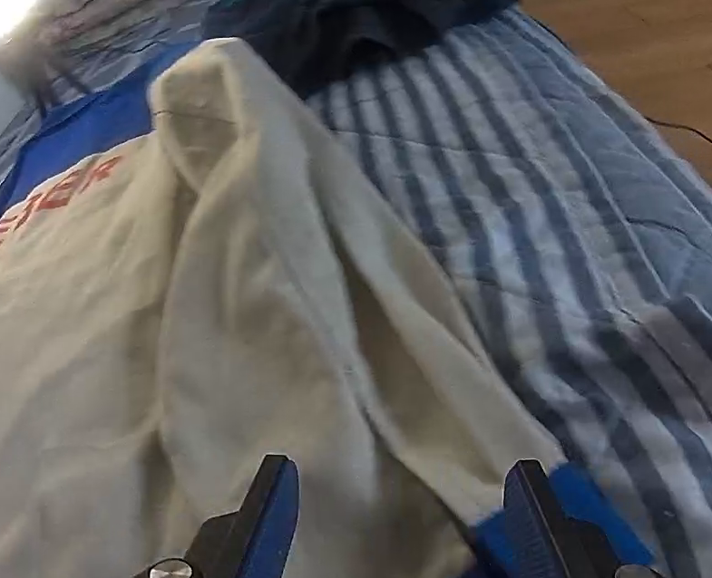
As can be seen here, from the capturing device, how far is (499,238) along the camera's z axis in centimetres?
30.0

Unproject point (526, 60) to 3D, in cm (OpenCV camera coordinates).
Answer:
(14.1, -19.6, 42.8)

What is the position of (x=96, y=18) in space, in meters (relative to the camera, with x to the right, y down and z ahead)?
(-0.618, -0.641, 1.102)

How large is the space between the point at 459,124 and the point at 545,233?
131 mm

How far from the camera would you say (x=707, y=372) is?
20.7 cm

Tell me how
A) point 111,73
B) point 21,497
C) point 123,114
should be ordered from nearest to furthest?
point 21,497 → point 123,114 → point 111,73

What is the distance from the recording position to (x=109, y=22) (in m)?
1.115

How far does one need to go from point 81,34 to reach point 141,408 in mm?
1195

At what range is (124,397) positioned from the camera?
305mm

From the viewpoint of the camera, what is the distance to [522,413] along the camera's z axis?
0.663ft

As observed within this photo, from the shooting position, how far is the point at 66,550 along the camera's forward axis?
251 mm

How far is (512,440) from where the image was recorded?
0.198m

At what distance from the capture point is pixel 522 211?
0.309m

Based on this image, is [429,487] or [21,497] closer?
[429,487]

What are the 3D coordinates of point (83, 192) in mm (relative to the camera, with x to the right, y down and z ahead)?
(-267, -96, 495)

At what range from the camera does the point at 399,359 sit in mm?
240

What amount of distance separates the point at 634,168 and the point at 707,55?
2.491ft

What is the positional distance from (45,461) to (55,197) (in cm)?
32.1

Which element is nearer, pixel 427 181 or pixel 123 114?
pixel 427 181

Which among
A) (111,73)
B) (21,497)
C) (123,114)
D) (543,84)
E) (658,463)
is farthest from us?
(111,73)

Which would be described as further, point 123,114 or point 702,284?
point 123,114

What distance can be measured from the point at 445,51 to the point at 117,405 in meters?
0.394

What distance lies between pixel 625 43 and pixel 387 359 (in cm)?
97.8
